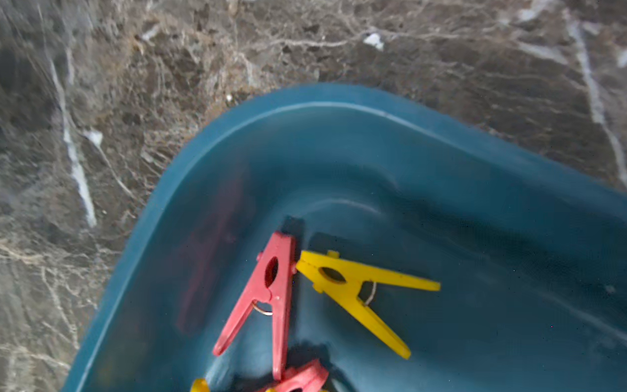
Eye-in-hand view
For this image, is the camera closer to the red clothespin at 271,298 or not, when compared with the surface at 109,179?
yes
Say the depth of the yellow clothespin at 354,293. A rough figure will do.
13 cm
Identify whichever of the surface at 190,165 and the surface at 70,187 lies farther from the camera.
the surface at 70,187
